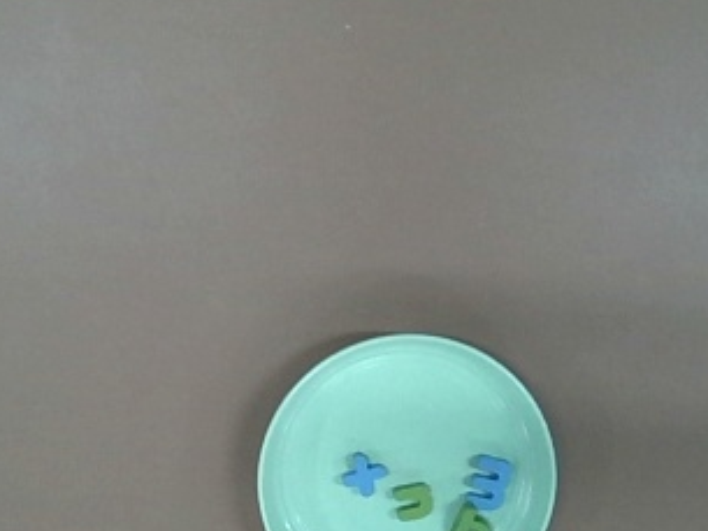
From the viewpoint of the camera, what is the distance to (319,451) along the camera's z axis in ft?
2.029

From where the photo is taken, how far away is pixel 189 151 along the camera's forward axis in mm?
597

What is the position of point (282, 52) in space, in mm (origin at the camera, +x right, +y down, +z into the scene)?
(-49, -142, 598)

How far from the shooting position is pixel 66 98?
0.586m

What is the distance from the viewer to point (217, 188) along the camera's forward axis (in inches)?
23.67

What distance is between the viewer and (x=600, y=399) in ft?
2.100

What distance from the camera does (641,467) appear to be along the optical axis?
2.123 ft

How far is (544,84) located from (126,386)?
350 mm

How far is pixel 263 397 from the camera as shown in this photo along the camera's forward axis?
0.616m

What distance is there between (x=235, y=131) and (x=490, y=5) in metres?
0.191

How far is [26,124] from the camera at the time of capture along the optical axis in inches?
23.01

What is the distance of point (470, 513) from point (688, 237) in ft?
0.797

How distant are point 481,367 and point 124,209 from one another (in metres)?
0.262

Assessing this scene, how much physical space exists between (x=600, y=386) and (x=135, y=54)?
390 mm

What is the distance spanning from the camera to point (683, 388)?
64.6 centimetres

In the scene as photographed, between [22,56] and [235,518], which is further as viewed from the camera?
[235,518]

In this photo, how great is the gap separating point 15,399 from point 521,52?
0.417m

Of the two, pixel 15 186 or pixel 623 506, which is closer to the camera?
pixel 15 186

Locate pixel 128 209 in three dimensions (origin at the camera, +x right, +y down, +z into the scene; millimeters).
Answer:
(-152, -37, 596)

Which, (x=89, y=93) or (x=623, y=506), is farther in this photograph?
(x=623, y=506)

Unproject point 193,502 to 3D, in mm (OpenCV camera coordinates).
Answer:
(-112, 164, 616)
